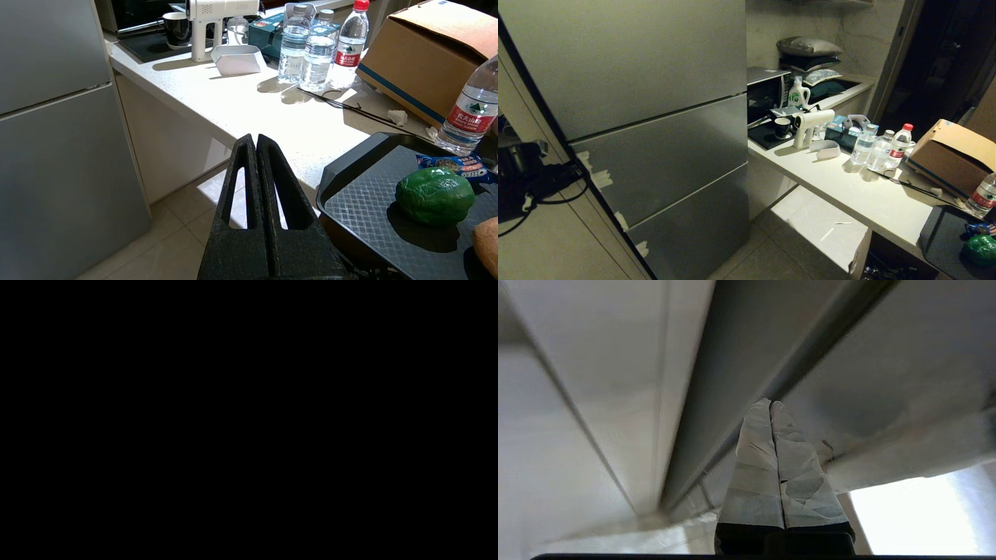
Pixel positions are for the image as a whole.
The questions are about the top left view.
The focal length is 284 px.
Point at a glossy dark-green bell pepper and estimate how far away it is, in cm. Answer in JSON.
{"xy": [435, 201], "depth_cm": 40.1}
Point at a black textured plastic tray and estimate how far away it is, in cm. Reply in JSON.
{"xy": [370, 199], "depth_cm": 45.3}
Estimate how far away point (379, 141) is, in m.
0.527
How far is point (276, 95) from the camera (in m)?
0.727
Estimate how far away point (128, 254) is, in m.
1.285
